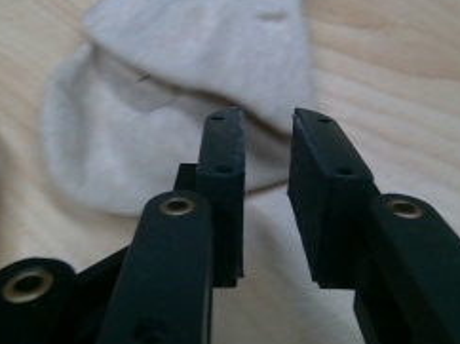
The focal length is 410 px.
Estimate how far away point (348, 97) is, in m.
0.15
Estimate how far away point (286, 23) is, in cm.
14.7
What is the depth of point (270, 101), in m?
0.12
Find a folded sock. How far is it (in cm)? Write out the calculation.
Location: (202, 44)
Edge pixels: (46, 91), (311, 70)
Span in pixels = √((311 − 46)² + (91 − 70)²) = 266 px
Physical span ≈ 9.0 cm
Distance = focal length × physical span / span in pixels = 410 × 9.0 / 266 = 13.9 cm
